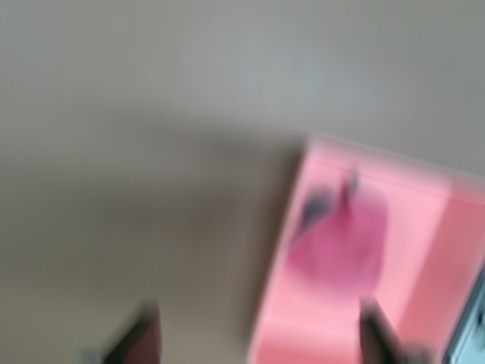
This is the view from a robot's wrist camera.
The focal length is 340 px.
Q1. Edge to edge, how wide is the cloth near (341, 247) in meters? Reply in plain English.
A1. Side to side, the width of the cloth near (341, 247) is about 0.151 m.

